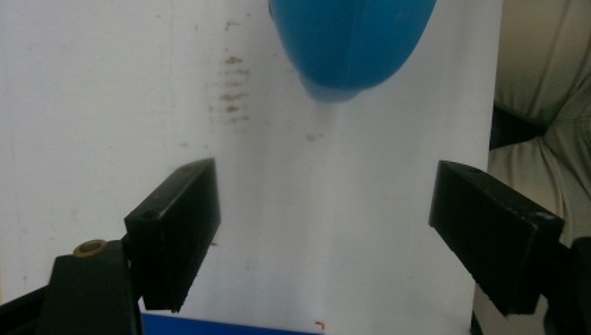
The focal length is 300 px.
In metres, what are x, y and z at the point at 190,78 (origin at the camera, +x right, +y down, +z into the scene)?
(-0.102, -0.086, 0.291)

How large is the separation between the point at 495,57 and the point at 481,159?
90 mm

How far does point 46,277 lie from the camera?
0.329 m

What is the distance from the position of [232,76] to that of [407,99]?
0.541ft

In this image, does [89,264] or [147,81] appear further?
[147,81]

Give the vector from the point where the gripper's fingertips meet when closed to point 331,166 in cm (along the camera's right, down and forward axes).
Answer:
(2.4, -0.8, 17.3)

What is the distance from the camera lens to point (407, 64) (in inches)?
10.71

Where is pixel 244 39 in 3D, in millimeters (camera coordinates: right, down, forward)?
(-48, -120, 283)

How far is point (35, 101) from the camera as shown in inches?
12.16

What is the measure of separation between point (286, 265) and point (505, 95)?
1.271ft

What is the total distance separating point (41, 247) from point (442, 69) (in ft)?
1.468

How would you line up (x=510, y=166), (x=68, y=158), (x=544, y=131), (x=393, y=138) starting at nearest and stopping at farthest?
(x=393, y=138)
(x=68, y=158)
(x=510, y=166)
(x=544, y=131)

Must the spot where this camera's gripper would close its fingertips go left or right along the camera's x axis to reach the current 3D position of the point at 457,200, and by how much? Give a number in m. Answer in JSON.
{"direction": "right", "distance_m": 0.039}

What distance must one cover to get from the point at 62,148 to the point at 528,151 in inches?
23.08

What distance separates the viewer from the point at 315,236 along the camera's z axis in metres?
0.295

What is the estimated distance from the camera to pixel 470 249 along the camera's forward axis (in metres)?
0.084

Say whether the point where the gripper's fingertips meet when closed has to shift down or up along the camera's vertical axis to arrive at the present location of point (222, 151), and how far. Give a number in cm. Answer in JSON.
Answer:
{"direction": "up", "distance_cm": 2.3}

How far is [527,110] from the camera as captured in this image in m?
0.428

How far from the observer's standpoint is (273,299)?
304 millimetres

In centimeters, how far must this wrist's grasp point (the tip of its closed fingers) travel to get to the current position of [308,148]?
17.6

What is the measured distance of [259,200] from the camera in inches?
11.66

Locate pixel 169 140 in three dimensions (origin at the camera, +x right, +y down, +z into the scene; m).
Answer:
(-0.125, -0.027, 0.299)

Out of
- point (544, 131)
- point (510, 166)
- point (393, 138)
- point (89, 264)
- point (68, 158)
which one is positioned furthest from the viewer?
point (544, 131)

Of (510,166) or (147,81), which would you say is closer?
(147,81)

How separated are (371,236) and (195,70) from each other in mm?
232

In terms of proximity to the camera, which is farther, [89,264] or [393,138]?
[393,138]

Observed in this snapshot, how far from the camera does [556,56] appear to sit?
0.374 meters
